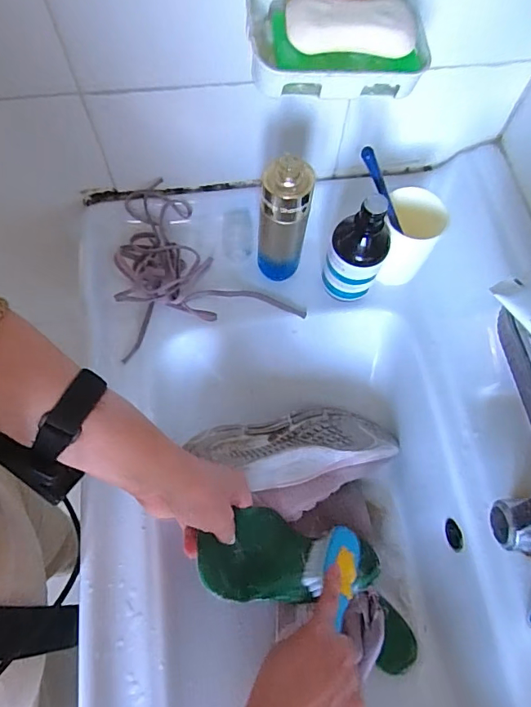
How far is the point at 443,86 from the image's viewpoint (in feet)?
1.506

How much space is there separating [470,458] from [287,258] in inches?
10.81

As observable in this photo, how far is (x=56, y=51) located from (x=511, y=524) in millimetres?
526

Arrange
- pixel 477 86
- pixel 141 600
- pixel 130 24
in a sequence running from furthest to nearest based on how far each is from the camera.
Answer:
pixel 477 86, pixel 141 600, pixel 130 24

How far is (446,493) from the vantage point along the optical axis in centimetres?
47.2

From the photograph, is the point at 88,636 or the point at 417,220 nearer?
the point at 88,636

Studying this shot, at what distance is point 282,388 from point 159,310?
17.0 cm

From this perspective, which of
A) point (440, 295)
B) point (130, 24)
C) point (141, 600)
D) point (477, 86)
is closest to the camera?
point (130, 24)

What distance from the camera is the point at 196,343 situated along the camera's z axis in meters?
0.520

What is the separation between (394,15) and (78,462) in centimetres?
38.3

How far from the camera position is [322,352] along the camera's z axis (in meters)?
0.555

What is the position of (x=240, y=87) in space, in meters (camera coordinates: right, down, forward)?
(-0.023, -0.243, 0.433)

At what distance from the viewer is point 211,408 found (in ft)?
1.819

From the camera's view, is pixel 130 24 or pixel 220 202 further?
pixel 220 202

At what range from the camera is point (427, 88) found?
0.462m

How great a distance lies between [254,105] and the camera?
0.452 meters

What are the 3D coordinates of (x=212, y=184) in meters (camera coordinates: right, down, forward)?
(-0.060, -0.191, 0.538)

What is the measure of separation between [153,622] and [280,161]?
0.413 m

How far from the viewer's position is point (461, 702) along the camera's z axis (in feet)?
1.482

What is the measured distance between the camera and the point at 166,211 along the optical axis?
0.538 m

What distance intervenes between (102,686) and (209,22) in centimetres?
53.4

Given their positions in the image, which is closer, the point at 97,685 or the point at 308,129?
the point at 97,685

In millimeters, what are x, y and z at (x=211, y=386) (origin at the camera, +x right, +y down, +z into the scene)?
(-62, 38, 547)
